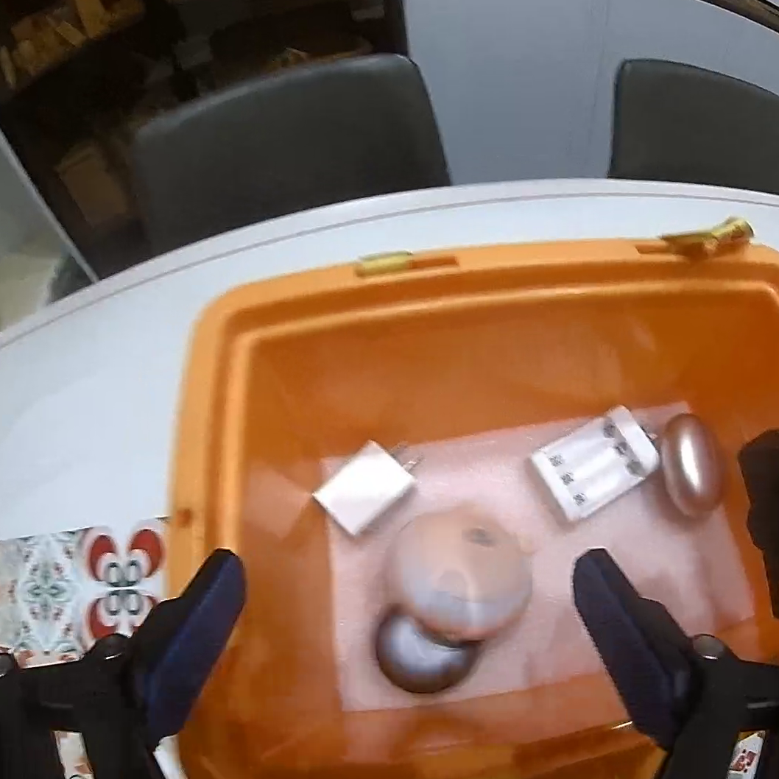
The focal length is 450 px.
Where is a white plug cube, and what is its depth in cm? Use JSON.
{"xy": [367, 495], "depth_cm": 24.6}
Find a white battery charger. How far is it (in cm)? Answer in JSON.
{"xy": [596, 470], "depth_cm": 25.6}
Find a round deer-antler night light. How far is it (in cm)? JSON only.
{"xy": [459, 580], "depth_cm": 19.2}
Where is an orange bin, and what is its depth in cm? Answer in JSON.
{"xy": [209, 403], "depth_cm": 15.0}
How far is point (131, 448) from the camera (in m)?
0.31
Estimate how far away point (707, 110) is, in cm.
37.5
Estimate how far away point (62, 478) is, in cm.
30.8
